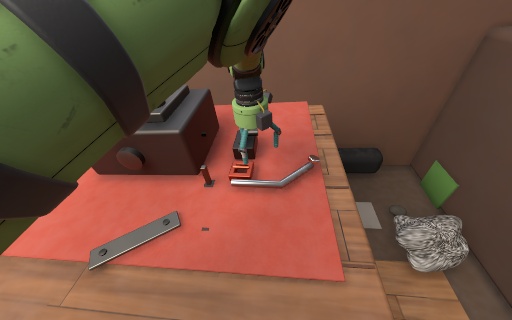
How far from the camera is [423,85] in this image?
1.17 meters

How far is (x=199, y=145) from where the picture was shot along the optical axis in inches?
23.70

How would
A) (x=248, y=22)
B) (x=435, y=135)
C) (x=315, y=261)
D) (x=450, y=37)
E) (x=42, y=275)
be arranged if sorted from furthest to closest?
(x=435, y=135) → (x=450, y=37) → (x=42, y=275) → (x=315, y=261) → (x=248, y=22)

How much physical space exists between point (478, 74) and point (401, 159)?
2.276 feet

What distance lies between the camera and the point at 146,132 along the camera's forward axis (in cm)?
50.9

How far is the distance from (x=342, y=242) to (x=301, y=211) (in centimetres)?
10.8

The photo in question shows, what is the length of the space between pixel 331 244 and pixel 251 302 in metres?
0.20

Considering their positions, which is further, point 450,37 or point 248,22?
point 450,37

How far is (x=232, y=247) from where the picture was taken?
428mm

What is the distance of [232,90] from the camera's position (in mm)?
1310

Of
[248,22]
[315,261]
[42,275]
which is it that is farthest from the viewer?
[42,275]

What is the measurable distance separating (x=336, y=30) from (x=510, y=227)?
1234mm

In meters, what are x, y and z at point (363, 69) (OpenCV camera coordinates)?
(0.632, -0.532, 1.145)

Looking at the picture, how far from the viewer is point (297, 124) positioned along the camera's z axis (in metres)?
0.77

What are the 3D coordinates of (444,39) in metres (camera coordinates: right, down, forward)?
(0.980, -0.626, 1.013)

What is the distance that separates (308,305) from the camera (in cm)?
34.5

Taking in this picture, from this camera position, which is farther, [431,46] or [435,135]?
[435,135]

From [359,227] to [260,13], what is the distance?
0.47 meters

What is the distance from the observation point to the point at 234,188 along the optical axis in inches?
21.85

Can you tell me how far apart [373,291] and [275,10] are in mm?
449

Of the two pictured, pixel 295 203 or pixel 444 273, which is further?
pixel 444 273

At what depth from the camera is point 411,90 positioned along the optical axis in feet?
3.93

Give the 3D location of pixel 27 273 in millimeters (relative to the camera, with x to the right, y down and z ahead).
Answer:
(-510, 253, 435)
